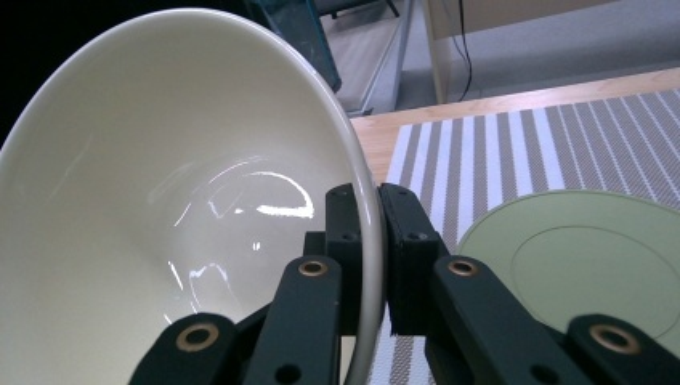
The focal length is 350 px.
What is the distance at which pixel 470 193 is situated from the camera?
0.978 feet

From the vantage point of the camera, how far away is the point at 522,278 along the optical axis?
224mm

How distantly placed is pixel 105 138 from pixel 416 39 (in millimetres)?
2403

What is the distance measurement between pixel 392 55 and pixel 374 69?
19.8cm

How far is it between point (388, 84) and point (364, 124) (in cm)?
169.8

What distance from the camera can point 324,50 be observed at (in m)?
1.93

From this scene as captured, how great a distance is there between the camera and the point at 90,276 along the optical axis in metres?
0.17

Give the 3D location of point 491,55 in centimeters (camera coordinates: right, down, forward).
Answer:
(82.9, -74.5, 188.8)

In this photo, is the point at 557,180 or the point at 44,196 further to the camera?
the point at 557,180

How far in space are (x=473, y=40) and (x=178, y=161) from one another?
7.549ft

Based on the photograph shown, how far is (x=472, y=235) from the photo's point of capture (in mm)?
262

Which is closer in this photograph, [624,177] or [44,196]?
[44,196]

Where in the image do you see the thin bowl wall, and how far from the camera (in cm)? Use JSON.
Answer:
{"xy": [369, 241], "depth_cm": 7.7}

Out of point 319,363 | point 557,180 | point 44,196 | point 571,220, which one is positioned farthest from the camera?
point 557,180

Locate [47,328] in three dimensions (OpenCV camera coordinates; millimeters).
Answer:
(-123, 57, 146)

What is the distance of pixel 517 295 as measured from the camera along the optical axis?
0.707ft

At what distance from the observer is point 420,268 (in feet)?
0.24

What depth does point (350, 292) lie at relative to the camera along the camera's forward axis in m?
0.08
